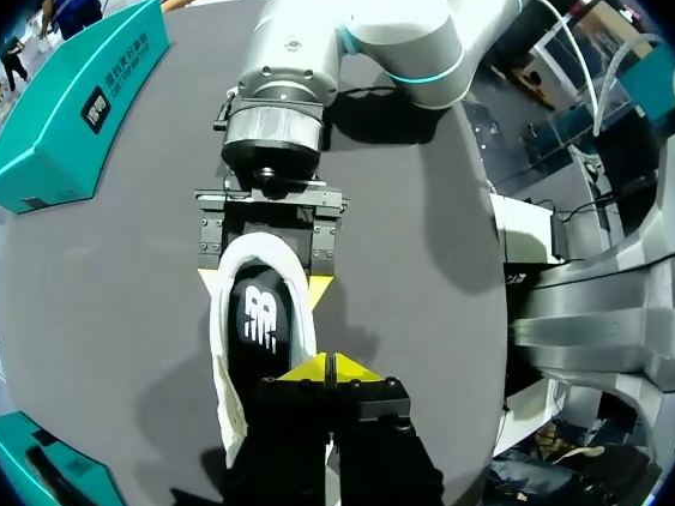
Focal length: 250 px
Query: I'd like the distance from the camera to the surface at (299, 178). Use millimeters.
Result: 192 millimeters.
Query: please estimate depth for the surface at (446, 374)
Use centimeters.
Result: 27.9 centimeters.
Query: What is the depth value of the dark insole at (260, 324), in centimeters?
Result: 21.1 centimeters.
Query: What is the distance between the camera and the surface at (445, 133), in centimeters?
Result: 36.8 centimeters.
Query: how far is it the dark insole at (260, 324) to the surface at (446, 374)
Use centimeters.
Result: 23.8 centimeters.
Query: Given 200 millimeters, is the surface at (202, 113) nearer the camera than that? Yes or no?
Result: No.
